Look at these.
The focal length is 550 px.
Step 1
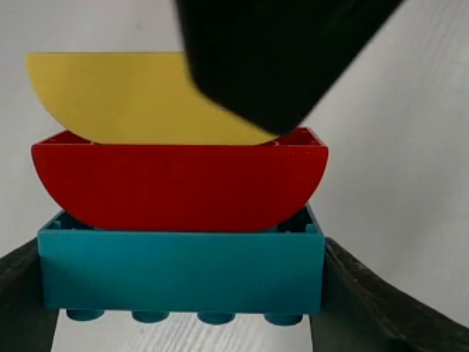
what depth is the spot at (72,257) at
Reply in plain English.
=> Close to 119 millimeters.
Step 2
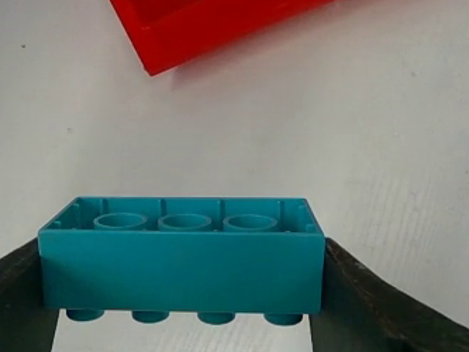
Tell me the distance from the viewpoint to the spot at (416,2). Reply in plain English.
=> Somewhere near 330 millimeters.
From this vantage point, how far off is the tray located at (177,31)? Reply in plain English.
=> Around 313 millimeters.
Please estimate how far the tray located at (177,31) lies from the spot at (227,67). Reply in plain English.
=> Looks like 44 millimeters.
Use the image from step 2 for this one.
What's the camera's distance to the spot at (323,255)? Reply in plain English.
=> 126 millimeters, roughly.
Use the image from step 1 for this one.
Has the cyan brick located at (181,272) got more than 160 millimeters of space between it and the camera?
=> Nope
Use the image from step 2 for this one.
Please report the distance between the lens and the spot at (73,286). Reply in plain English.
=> Estimated at 122 millimeters.
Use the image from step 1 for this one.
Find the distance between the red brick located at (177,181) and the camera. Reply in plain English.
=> The depth is 115 millimeters.
